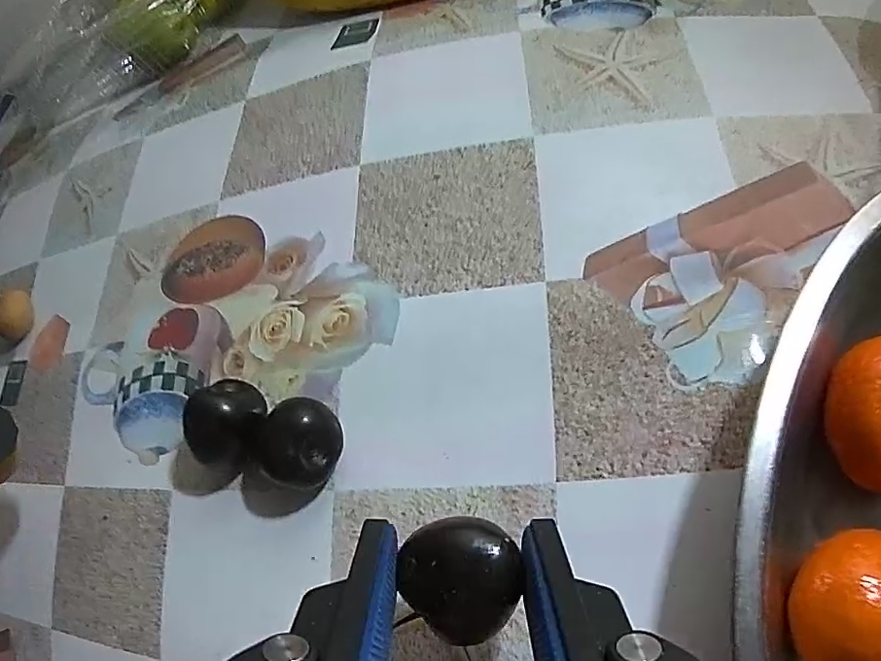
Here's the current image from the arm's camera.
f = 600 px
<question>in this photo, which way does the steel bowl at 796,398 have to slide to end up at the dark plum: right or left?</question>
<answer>Left.</answer>
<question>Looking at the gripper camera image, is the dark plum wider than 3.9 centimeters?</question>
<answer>No.</answer>
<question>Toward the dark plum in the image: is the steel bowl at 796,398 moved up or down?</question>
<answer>Down.</answer>
